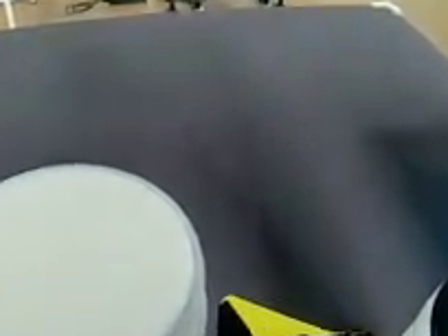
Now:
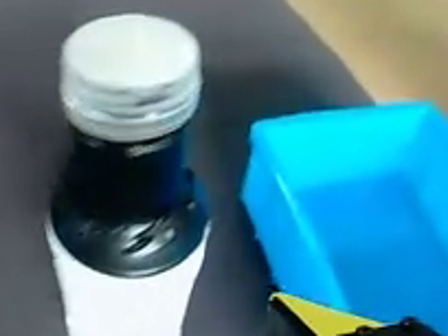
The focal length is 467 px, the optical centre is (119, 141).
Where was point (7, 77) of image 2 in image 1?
[174, 127]
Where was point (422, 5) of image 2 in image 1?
out of view
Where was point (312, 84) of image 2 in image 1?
out of view
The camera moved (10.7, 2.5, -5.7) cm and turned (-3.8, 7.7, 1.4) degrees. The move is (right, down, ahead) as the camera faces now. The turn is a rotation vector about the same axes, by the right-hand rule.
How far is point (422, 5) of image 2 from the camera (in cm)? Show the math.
Same point in image 1: out of view, so can't triangulate
Estimated depth ≈ 225.3 cm
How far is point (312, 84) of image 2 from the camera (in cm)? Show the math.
Same point in image 1: out of view, so can't triangulate
Estimated depth ≈ 45.0 cm
